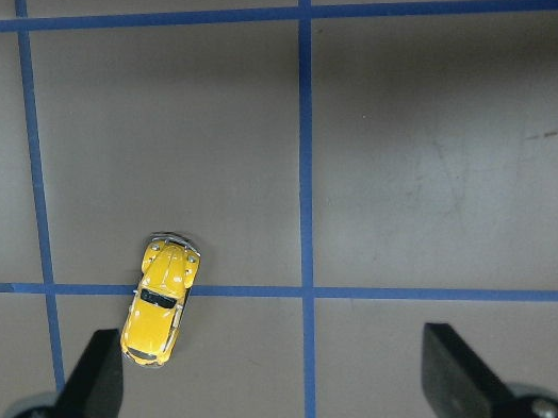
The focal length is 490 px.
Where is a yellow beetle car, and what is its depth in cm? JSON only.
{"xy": [170, 261], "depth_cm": 42.1}
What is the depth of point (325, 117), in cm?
40.9
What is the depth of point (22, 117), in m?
0.44
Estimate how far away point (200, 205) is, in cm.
43.3
